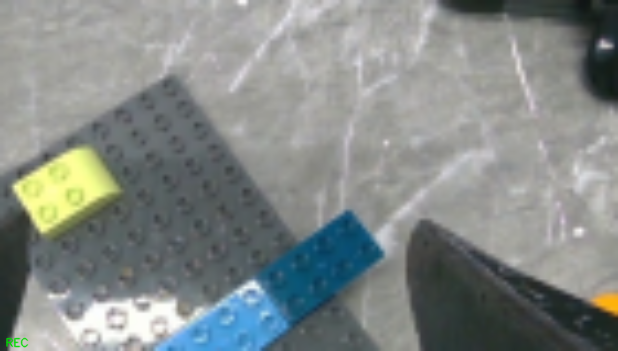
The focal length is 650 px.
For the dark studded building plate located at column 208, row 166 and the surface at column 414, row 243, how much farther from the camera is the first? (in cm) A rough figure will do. 22 cm.
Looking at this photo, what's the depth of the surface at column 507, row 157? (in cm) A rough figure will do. 42 cm.
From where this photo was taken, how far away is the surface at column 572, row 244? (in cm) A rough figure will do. 41 cm.
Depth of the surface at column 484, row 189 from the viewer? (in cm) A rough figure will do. 41 cm.
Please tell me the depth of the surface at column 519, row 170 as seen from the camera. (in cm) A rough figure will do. 42 cm.
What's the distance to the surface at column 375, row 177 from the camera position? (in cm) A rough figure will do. 41 cm.
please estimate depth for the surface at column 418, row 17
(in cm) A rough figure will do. 45 cm.
